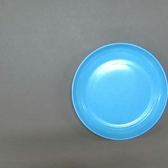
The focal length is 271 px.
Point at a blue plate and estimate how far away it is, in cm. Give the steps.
Location: (120, 91)
Opposite edges: (120, 43), (120, 139)
Size in pixels = 139 − 43 = 96 px
Real size ≈ 19.7 cm
Depth = focal length × real size / size in pixels = 271 × 19.7 / 96 = 55.6 cm
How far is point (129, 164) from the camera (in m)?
0.596
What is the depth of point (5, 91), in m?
0.562
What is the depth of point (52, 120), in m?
0.575
